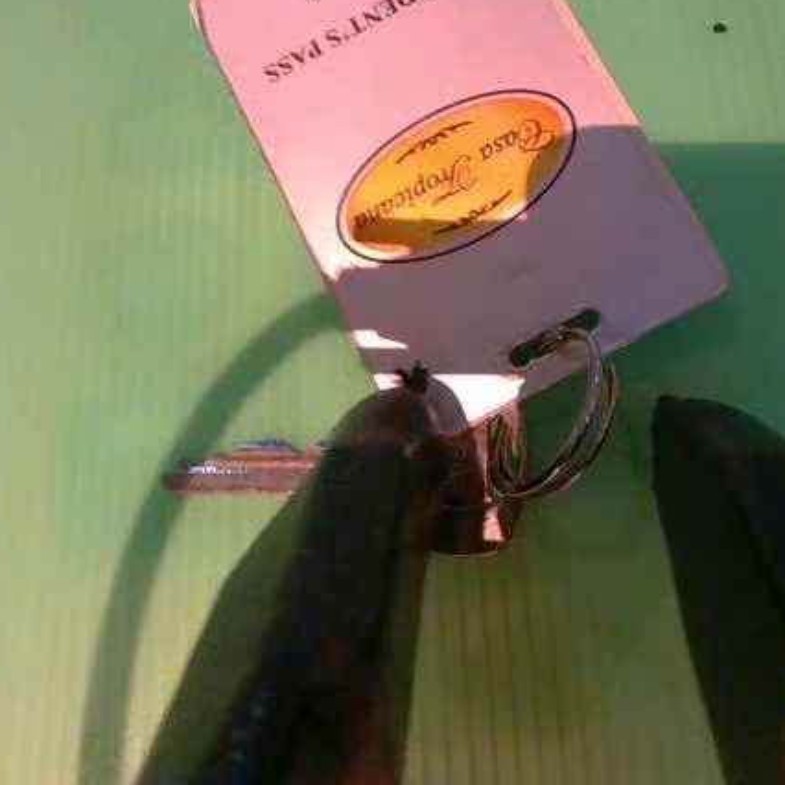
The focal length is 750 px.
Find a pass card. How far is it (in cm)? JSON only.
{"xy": [456, 157], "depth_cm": 11.1}
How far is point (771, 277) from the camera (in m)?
0.108
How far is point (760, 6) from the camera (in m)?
0.118
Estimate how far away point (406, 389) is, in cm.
10.4
